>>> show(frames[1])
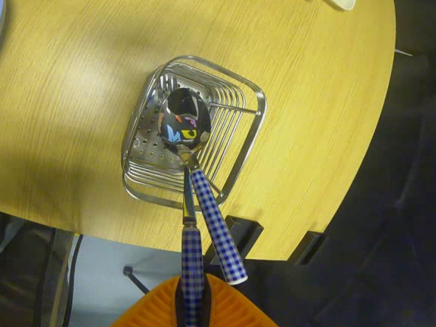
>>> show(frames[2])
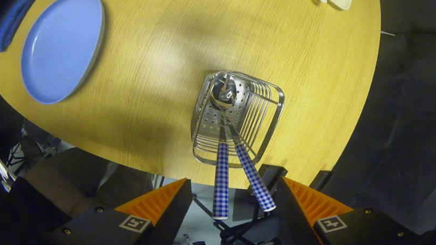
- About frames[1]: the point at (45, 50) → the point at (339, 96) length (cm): 36.7
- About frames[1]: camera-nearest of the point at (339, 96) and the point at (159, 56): point at (159, 56)
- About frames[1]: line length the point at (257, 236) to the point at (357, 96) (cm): 29.1
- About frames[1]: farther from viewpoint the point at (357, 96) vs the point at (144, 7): point at (357, 96)
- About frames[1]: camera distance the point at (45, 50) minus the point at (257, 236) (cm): -16.0
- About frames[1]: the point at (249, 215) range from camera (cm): 31.2
